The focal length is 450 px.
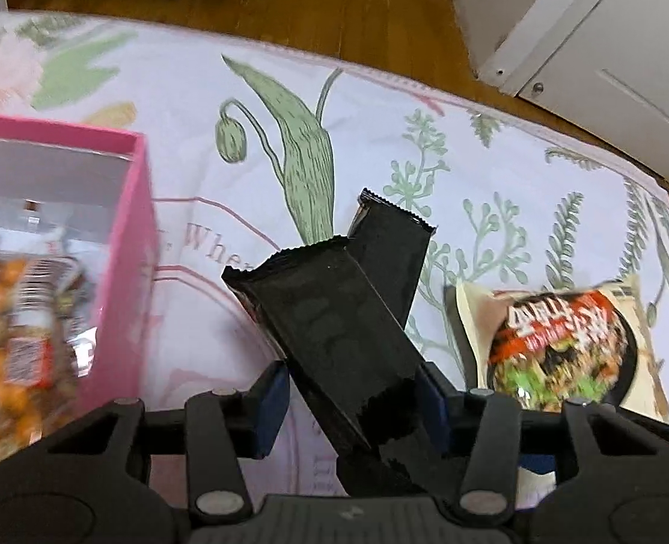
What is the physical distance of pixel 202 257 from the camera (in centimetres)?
26.1

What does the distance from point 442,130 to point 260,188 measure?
184 millimetres

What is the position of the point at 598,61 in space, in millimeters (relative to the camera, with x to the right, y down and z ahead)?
(757, -609, 1031)

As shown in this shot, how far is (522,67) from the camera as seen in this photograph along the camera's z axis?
3.670 ft

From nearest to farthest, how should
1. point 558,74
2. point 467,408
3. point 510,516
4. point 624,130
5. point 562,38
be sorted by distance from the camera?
1. point 510,516
2. point 467,408
3. point 562,38
4. point 558,74
5. point 624,130

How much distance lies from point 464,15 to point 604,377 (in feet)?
4.594

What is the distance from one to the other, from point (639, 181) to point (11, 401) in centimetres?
64.5

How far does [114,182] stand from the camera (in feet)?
0.611

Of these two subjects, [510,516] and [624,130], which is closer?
[510,516]

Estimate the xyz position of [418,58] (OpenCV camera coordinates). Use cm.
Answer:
(22.9, -59.3, 113.9)

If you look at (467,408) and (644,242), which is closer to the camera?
(467,408)

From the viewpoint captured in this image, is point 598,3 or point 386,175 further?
point 598,3

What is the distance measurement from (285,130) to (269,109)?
0.98 inches

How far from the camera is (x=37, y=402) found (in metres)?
0.161

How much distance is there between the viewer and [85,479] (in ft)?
0.201

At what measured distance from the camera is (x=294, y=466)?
229 millimetres

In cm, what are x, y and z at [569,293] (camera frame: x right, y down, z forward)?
(16.9, 1.6, 29.3)

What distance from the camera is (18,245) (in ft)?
0.742

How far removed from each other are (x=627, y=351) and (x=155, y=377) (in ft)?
1.023

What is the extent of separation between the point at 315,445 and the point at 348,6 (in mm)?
1256

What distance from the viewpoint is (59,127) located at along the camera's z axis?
0.155m

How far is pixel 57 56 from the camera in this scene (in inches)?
11.36

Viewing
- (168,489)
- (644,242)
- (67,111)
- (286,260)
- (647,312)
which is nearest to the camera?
(286,260)
